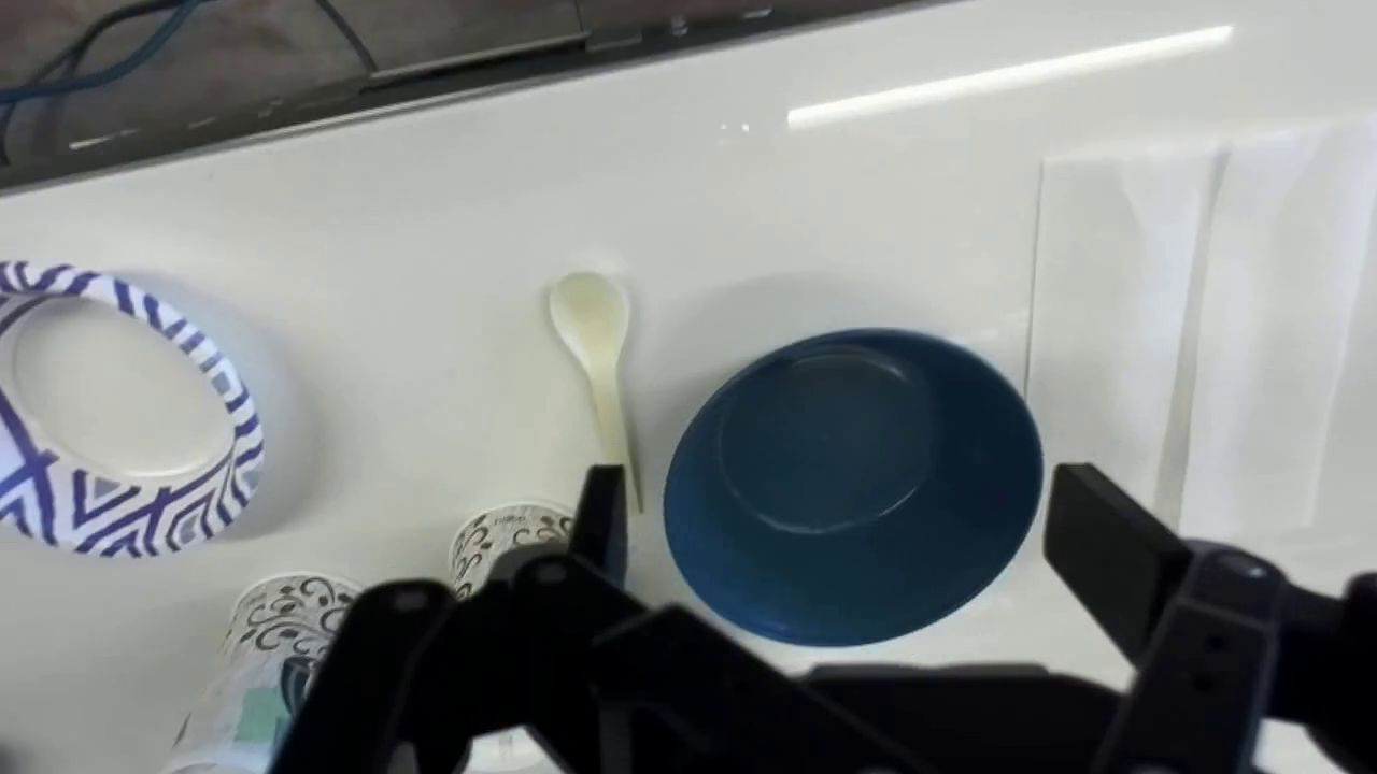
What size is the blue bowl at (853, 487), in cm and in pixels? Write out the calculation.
Real size ≈ 17.3 cm
Opposite edges: (667, 533), (1039, 441)
Size in the image = √((1039 - 667)² + (533 - 441)²) = 383 px
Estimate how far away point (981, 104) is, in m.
0.347
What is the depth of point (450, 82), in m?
0.342
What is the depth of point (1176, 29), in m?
0.338
